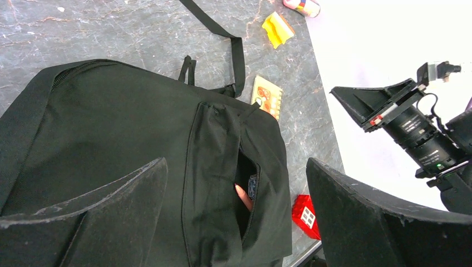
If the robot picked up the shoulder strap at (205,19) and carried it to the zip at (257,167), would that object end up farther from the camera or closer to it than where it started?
closer
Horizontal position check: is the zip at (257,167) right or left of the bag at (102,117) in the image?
right
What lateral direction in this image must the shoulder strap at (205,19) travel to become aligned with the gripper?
right
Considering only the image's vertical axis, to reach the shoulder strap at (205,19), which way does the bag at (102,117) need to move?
up
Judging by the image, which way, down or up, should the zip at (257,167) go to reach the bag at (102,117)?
up
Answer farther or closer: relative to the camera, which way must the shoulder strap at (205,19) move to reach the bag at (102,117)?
closer
